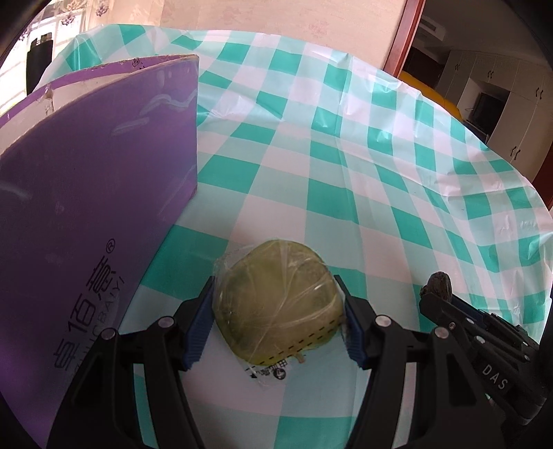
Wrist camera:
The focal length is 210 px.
The range from the camera to the surface at (453,260) is 0.207 meters.
The camera's distance to the surface at (385,307) is greater than its distance to the surface at (237,297) by 0.054 meters.
Looking through the camera, the surface at (158,334) is about 0.061 meters away.
